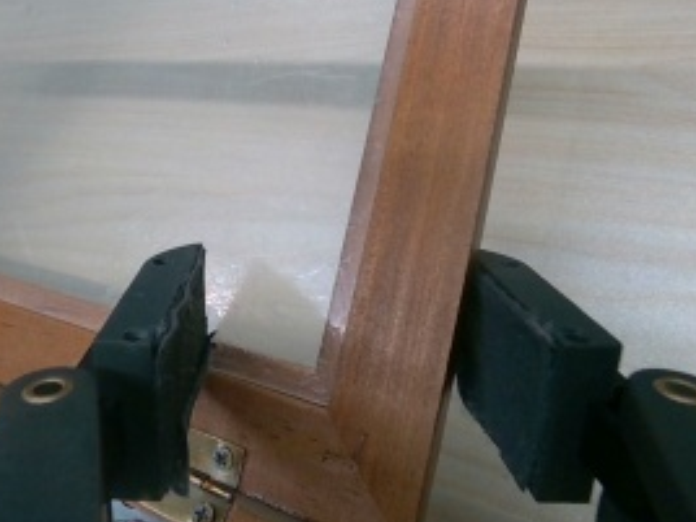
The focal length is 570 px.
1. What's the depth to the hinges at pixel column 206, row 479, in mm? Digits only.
82
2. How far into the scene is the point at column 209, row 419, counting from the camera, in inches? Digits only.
3.5
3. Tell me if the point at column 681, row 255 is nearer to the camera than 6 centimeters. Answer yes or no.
No.
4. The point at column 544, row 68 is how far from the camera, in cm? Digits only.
18.5
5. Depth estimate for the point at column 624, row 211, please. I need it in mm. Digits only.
157
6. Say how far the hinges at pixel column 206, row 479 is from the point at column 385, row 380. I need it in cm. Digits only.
3.1
